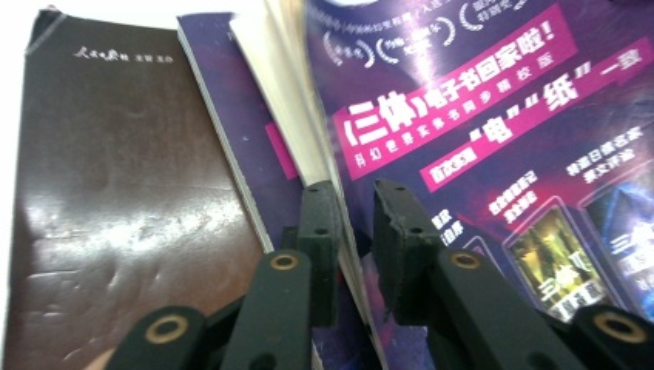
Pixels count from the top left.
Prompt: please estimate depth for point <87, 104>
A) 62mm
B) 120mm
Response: B) 120mm

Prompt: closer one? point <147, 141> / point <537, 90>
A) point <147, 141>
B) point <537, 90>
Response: A) point <147, 141>

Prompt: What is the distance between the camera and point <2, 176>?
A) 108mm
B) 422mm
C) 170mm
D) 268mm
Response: A) 108mm

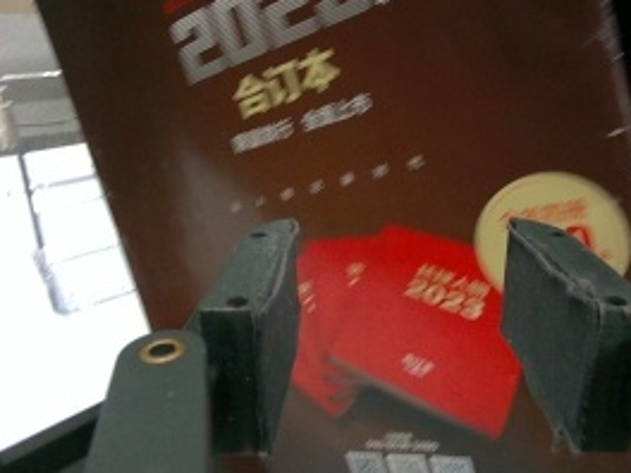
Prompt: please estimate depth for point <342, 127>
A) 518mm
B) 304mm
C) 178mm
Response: C) 178mm

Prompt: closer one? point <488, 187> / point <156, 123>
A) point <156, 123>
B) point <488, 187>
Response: B) point <488, 187>

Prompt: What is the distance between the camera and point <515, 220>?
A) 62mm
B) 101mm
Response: B) 101mm

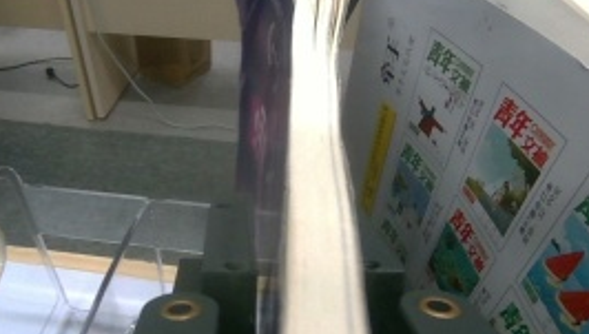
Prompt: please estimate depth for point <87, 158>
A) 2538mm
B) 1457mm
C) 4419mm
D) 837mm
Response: B) 1457mm

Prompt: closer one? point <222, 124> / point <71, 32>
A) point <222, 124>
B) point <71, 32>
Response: B) point <71, 32>

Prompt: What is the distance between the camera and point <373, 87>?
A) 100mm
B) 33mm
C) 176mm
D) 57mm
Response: C) 176mm

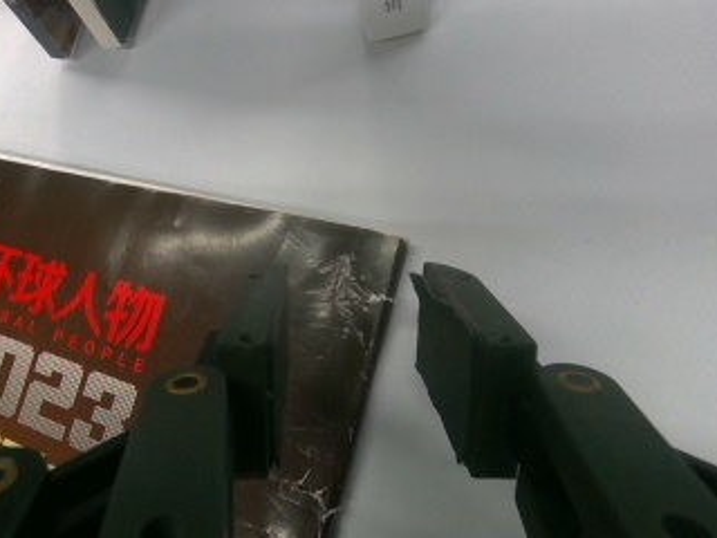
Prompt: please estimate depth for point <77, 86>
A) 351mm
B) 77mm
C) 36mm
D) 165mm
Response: D) 165mm

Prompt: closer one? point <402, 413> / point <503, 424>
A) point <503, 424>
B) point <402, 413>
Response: A) point <503, 424>

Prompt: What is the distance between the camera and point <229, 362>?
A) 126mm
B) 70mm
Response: B) 70mm

